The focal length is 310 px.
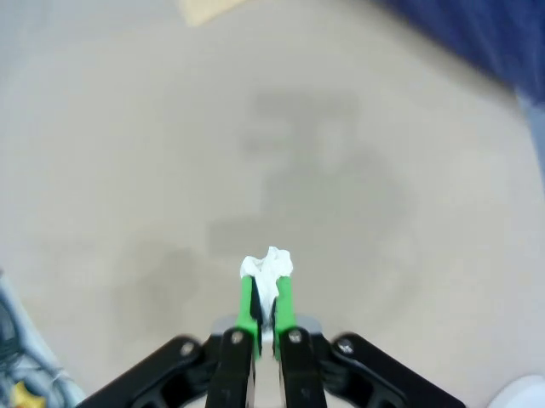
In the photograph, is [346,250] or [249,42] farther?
[346,250]

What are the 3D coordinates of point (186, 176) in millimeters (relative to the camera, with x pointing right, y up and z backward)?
(-71, 28, -245)

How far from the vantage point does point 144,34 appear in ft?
0.73

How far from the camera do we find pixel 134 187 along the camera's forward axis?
0.25 m

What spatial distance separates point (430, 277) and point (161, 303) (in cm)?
25.0

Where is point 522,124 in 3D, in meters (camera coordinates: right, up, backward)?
(0.242, 0.084, -0.224)

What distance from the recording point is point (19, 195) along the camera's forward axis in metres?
0.25

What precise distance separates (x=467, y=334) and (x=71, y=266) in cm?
41.7

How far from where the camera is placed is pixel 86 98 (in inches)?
9.22

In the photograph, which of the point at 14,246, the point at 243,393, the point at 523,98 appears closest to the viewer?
the point at 243,393

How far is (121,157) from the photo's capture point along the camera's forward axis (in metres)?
0.24

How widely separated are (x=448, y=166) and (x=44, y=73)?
1.297 ft

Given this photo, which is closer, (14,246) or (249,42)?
(249,42)

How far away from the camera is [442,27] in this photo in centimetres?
17.9

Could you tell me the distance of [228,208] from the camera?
0.815 feet

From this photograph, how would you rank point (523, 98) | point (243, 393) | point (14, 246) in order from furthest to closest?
1. point (14, 246)
2. point (523, 98)
3. point (243, 393)

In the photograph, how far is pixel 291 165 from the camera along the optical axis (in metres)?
0.24

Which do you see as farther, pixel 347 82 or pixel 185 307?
pixel 185 307

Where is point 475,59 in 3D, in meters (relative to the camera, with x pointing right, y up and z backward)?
(0.160, 0.120, -0.188)

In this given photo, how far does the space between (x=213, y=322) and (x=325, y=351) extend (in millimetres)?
200

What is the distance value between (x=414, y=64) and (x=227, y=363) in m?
0.25

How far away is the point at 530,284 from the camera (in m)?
0.25

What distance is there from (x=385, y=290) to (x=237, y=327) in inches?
7.75
